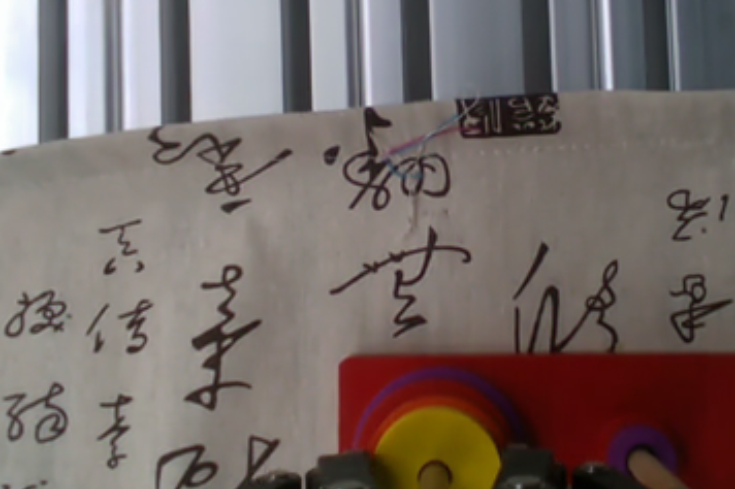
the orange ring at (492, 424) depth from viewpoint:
270 mm
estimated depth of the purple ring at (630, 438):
277 mm
